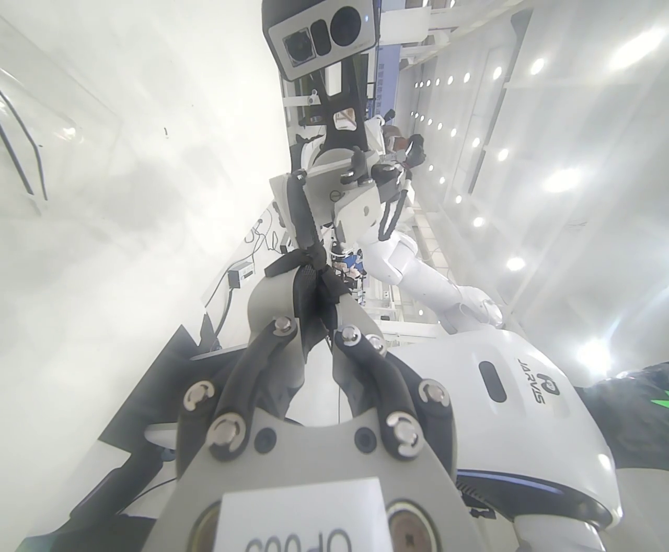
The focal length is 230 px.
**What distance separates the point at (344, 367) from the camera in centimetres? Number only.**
8.7

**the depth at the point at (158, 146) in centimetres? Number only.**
28.2

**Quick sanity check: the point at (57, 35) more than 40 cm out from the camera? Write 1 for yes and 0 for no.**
0

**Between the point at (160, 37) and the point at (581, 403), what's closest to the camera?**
point at (160, 37)

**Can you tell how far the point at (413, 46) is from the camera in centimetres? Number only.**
525.3

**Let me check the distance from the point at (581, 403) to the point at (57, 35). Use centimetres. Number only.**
76.9

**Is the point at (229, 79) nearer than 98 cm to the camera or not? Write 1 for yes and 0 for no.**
1

